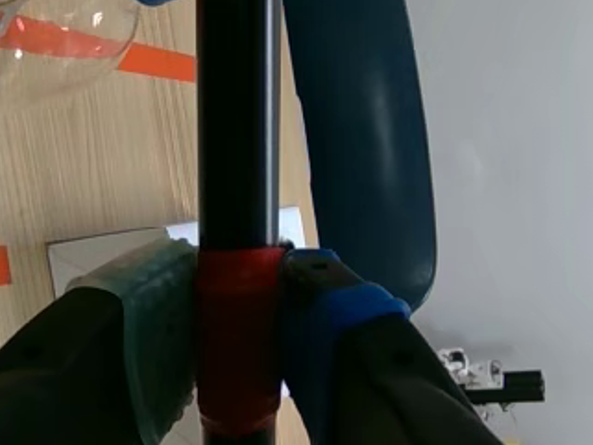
Camera-to-point (523,301) range? Tell me briefly.
Close to 1.86 m.
How far is point (549,401) from me, looking through this camera? Tell me briefly.
About 2.09 m from the camera.
How far away from the viewer does point (569,222) sit? Tell me briefly.
Maybe 1.67 m.
